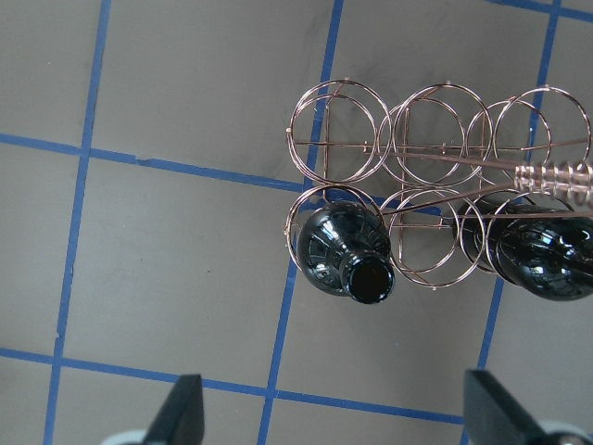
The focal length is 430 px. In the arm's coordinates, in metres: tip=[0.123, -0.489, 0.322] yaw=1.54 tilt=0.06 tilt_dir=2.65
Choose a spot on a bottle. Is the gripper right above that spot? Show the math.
Bottle: pixel (355, 234)
Going straight down, the gripper lands at: (302, 263)
Error right in the image ≈ 0.032 m
Error up in the image ≈ 0.044 m
Image right, in the arm's axes = (cos(yaw), sin(yaw)) = (cos(1.54), sin(1.54)) = (0.031, 1.000)
Image up, in the arm's axes = (-sin(yaw), cos(yaw)) = (-1.000, 0.031)
Move = error right × image right + error up × image up = 0.032 × (0.031, 1.000) + 0.044 × (-1.000, 0.031) = (-0.043, 0.033) m
Goal = tip + move = (0.123, -0.489) + (-0.043, 0.033) = (0.080, -0.456) m
Length of the move = √((-0.043)² + 0.033²) = 0.054 m
Lined up (within 0.02 m)? 0.054 ≥ 0.02, so no
